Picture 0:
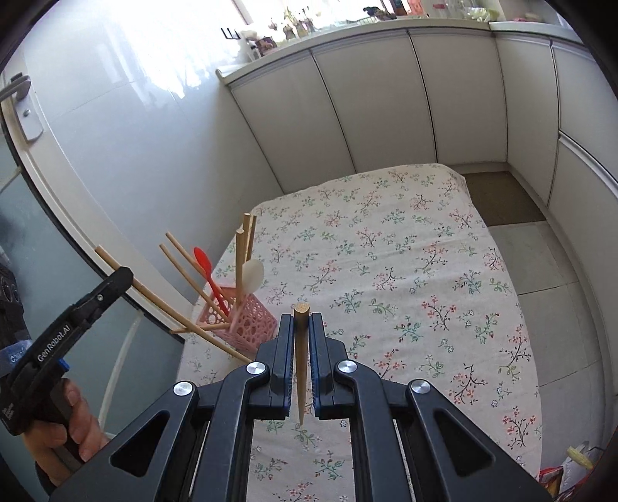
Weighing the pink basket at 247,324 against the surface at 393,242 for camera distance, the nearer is the pink basket at 247,324.
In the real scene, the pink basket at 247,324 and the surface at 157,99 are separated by 72.2 cm, point to point.
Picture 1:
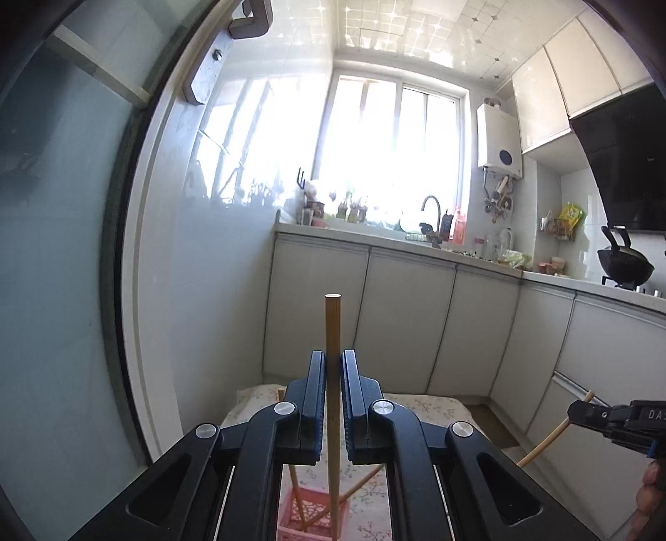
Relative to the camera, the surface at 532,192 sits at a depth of 123.3 cm.
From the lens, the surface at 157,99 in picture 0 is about 50.7 cm away.
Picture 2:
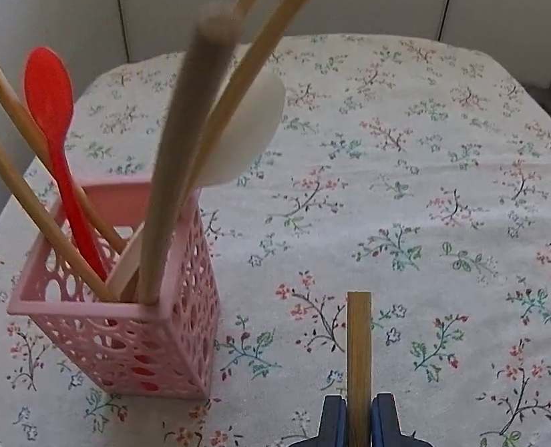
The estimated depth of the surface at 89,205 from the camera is 19.1 cm.
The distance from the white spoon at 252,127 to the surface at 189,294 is 8.1 cm.
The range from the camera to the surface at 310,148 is 37.8 cm.
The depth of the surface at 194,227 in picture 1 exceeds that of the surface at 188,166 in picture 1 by 7.7 cm.
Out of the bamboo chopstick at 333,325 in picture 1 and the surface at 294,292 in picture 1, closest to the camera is the bamboo chopstick at 333,325 in picture 1.
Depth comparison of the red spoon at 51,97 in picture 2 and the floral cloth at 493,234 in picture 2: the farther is the floral cloth.
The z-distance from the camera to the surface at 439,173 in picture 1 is 163.6 cm.
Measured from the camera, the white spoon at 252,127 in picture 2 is 16.0 cm away.
